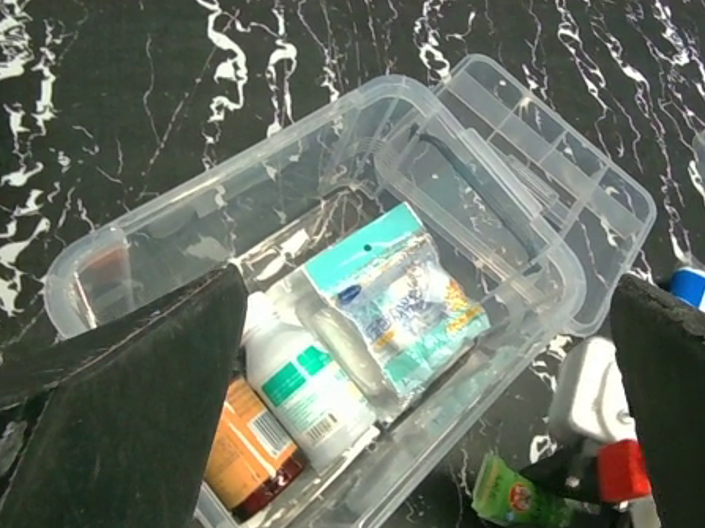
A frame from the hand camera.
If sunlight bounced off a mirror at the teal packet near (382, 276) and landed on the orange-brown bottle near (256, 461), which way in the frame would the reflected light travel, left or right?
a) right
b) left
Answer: b) left
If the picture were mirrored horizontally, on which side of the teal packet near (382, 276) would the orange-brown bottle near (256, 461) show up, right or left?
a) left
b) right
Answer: b) right
